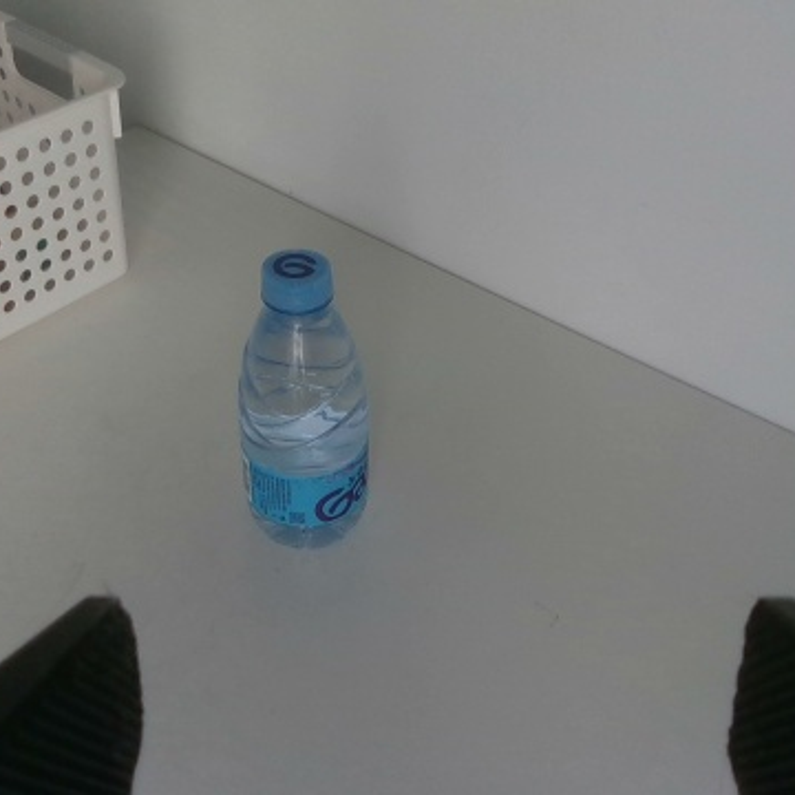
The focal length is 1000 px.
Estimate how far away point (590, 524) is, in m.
0.556
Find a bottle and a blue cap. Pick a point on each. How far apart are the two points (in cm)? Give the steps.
Bottle: pixel (305, 420), depth ~ 47.1 cm
Blue cap: pixel (294, 268), depth ~ 45.1 cm
Offset across the image ~ 7.0 cm
Depth offset = 47.1 - 45.1 = 2.0 cm
Straight-line distance = sqrt(offset across the image**2 + depth offset**2) = sqrt(7.0**2 + 2.0**2) = 7.3 cm
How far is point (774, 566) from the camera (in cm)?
53.8
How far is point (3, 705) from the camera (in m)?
0.088
